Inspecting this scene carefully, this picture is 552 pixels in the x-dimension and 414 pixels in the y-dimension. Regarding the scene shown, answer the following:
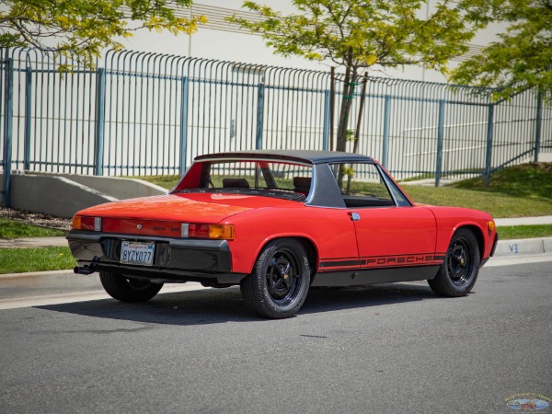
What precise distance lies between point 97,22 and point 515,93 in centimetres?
1479

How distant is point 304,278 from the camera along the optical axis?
789cm

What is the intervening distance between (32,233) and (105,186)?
11.0ft

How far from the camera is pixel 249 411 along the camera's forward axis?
4.95 meters

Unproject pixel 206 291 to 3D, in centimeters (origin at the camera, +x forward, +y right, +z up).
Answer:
(961, -71, -86)

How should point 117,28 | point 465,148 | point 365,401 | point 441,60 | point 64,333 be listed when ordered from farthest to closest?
point 465,148
point 441,60
point 117,28
point 64,333
point 365,401

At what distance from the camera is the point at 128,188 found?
16375 mm

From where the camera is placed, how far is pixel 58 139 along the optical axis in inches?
683

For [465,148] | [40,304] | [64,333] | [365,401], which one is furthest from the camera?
[465,148]

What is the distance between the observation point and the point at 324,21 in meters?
18.1

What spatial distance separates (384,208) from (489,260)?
526 centimetres

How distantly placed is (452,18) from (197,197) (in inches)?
429

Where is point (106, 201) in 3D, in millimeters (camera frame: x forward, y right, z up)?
(15375, -2778, 98)

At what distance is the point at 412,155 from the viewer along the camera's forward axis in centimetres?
2498

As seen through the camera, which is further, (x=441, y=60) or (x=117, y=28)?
(x=441, y=60)

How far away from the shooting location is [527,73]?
77.1 ft

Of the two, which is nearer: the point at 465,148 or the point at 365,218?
the point at 365,218

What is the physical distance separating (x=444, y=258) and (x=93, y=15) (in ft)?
23.1

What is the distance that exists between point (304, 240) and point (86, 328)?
6.48 ft

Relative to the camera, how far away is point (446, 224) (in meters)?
9.21

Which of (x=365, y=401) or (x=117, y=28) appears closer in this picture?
(x=365, y=401)

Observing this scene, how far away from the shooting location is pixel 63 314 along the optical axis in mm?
7785

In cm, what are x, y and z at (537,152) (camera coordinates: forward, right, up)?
(2734, 762, 159)
